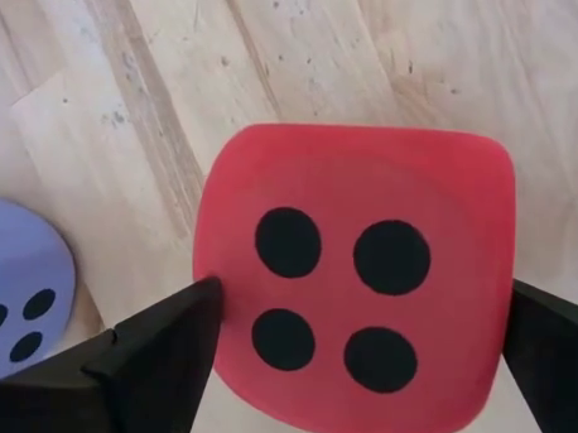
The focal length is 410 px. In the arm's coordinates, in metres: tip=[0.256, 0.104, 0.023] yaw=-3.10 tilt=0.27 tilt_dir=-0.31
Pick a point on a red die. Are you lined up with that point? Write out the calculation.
Red die: at (353, 279)
Where the gripper would land: (354, 295)
Error right in the image ≈ 0.002 m
Error up in the image ≈ 0.011 m
Image right, in the arm's axes = (cos(yaw), sin(yaw)) = (cos(-3.10), sin(-3.10)) = (-0.999, -0.042)
Image up, in the arm's axes = (-sin(yaw), cos(yaw)) = (0.042, -0.999)
Move = error right × image right + error up × image up = 0.002 × (-0.999, -0.042) + 0.011 × (0.042, -0.999) = (-0.002, -0.011) m
Target = tip + move = (0.256, 0.104) + (-0.002, -0.011) = (0.254, 0.093) m
Distance to move = √((-0.002)² + (-0.011)²) = 0.011 m
Lined up (within 0.02 m)? 0.011 < 0.02, so yes
